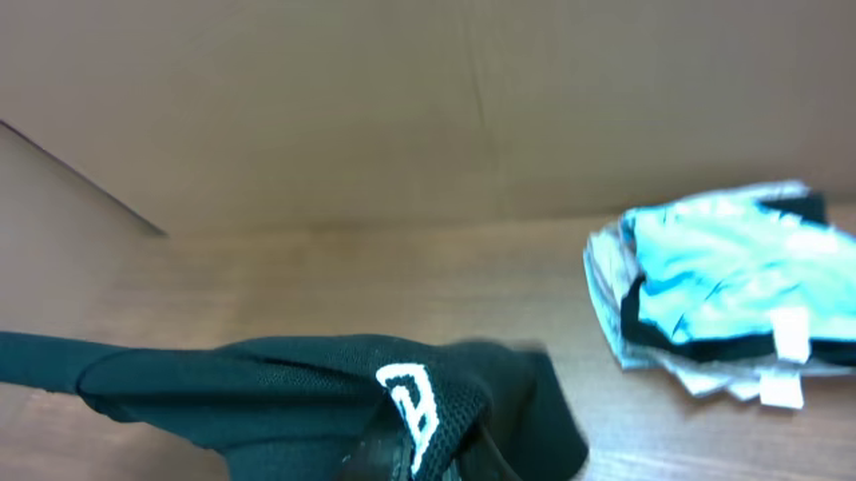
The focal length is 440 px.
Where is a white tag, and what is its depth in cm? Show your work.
Pixel: (780, 381)
Opposite edges: (781, 372), (781, 406)
Size in pixels = 406 − 372 = 34 px
Real size ≈ 3.8 cm
Depth = focal length × real size ÷ size in pixels = 440 × 3.8 ÷ 34 = 49.2 cm
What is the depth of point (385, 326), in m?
0.720
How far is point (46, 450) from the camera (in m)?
0.759
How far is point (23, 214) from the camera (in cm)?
84.9
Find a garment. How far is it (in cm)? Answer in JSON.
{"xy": [459, 393], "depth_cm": 8.0}
